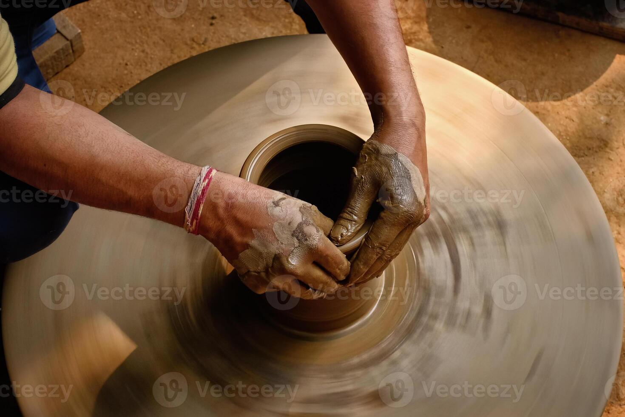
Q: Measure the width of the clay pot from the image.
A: 5.4 inches
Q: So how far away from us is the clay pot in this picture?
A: 33.3 inches
